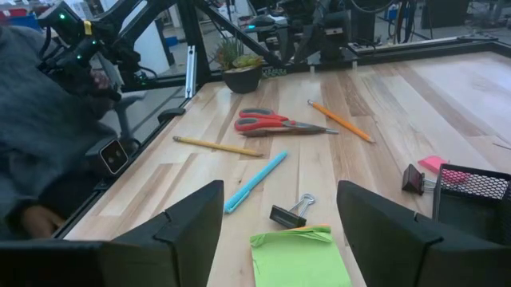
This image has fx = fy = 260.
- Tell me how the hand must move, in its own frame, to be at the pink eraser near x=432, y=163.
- 20.1 cm to the right, 7.4 cm down, 18.5 cm forward
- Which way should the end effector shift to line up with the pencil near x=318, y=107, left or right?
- right
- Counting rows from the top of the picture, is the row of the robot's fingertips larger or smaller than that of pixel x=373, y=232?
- smaller
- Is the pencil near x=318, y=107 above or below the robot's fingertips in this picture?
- above
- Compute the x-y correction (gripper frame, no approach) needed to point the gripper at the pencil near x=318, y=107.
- 10.7 cm to the right, 5.2 cm down
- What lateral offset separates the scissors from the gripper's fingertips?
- 0.8 cm to the left
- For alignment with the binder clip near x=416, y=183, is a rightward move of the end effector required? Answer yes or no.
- yes
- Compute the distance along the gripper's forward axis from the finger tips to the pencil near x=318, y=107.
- roughly 39.3 cm
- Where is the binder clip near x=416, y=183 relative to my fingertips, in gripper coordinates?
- 16.3 cm to the right, 8.2 cm down, 14.9 cm forward
